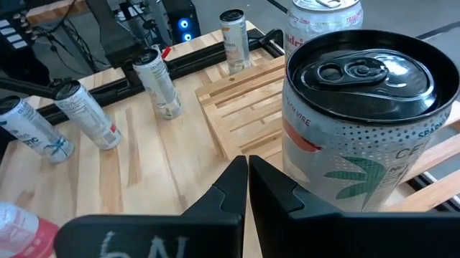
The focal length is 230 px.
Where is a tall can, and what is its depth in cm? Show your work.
Location: (74, 99)
Edge pixels: (60, 86), (118, 144)
Apparent size = sqrt((118 - 60)**2 + (144 - 86)**2) = 82 px
Real size ~ 15.9 cm
Depth = focal length * real size / apparent size = 230 * 15.9 / 82 = 44.6 cm
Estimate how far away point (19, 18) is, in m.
1.360
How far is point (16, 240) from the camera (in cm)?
32.8
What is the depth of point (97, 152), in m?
0.521
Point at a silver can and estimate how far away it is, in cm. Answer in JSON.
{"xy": [149, 65], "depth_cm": 43.7}
